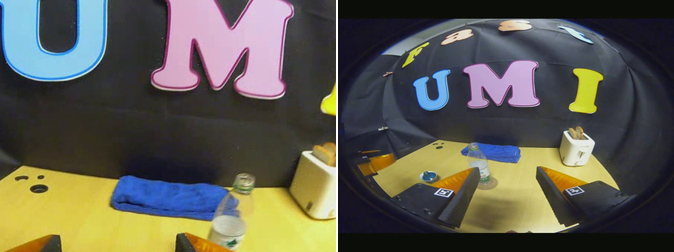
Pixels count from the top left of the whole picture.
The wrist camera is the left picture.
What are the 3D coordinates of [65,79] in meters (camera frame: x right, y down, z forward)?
(-0.257, -0.137, 0.553)

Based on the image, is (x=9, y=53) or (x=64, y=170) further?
(x=64, y=170)

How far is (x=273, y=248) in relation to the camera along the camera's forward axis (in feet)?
1.422

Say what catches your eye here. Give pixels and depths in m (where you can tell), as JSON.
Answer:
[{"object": "folded blue towel", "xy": [170, 197], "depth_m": 0.627}, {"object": "clear water bottle", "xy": [229, 223]}]

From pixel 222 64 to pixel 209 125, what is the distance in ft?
0.602

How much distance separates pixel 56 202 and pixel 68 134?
22.2 cm

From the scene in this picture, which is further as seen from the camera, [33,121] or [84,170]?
[84,170]

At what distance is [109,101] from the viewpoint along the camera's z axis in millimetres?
596

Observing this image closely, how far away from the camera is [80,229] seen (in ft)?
1.504

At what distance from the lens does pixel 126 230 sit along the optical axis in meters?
0.484

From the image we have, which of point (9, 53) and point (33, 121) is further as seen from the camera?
point (33, 121)

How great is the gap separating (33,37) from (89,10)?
0.167 meters

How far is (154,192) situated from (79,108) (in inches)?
13.36

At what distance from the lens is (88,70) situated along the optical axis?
54.9 centimetres

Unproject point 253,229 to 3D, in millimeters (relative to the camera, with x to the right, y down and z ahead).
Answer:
(225, 280, 511)

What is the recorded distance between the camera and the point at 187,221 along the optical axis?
0.541 meters

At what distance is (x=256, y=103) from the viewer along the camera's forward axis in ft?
2.003

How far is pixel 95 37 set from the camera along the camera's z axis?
0.522 meters
